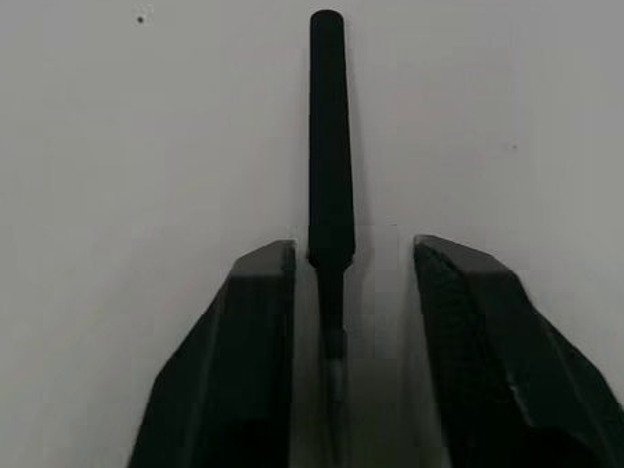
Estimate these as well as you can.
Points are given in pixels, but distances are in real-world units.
**Calculate the distance from the point at (364, 247) to the point at (502, 226). Roughly is fine.**
1 in

**how far apart the point at (331, 25) and the point at (458, 460)
Roughly is fine.**
4 in

**Let me know the depth of the point at (331, 25). Roughly is fine.**
5 in

**Camera distance of the point at (458, 460)? Roughly is fine.**
3 in

**Can you tell how far the point at (323, 463) is from the camera? Roughly is fine.**
3 in

